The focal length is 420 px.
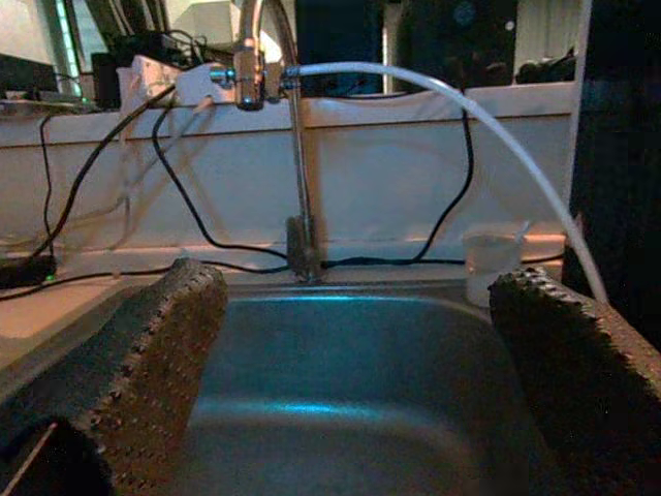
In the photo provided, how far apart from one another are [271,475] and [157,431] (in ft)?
1.509

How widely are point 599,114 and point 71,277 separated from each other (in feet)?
2.173

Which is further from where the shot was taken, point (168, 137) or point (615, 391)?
point (168, 137)

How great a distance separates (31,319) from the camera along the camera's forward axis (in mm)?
495

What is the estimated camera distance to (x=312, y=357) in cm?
52.5

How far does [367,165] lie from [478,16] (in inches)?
9.32

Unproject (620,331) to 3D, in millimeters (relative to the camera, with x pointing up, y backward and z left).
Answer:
(-15, -69, -48)

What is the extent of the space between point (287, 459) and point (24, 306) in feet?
1.276

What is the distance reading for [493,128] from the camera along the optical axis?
27.9 centimetres

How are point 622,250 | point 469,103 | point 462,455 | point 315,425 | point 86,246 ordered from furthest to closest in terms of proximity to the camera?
point 86,246 → point 315,425 → point 462,455 → point 622,250 → point 469,103

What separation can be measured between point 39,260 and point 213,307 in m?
0.652

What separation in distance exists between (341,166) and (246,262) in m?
0.189

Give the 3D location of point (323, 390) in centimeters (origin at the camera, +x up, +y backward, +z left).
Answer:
(-18.8, -53.2, 0.8)

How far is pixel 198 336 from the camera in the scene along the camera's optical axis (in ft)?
0.276

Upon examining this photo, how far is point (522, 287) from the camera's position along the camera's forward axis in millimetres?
89

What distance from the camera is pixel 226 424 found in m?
0.532

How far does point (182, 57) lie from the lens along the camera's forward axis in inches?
23.32

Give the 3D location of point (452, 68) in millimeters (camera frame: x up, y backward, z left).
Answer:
(226, -535, -159)

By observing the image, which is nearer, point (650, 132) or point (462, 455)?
point (650, 132)

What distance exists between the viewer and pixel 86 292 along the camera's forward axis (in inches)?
22.01

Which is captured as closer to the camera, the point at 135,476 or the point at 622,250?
the point at 135,476

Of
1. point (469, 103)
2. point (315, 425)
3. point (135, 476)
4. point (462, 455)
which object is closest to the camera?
point (135, 476)

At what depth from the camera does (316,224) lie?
1.740 feet
